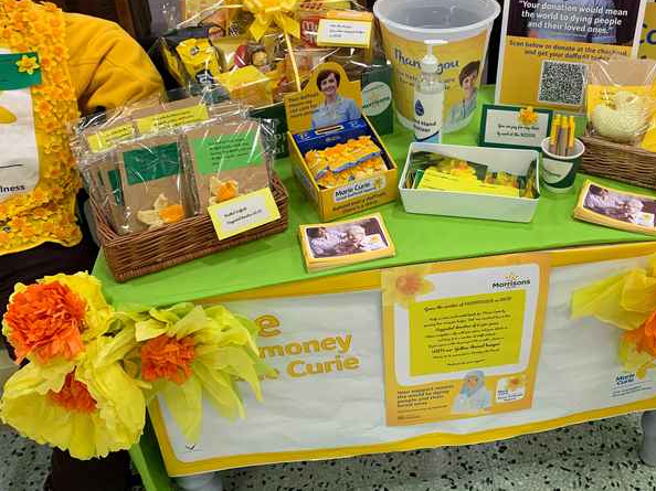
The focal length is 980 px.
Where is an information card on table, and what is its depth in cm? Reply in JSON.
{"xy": [462, 339], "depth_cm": 177.4}
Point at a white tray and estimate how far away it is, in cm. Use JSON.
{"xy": [473, 199], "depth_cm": 170.7}
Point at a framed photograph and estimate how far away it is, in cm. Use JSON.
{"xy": [569, 4], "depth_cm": 188.6}
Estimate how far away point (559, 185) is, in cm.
177.8
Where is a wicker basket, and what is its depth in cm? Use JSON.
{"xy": [175, 241], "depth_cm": 162.2}
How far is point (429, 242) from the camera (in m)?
1.690
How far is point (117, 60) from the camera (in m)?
1.870
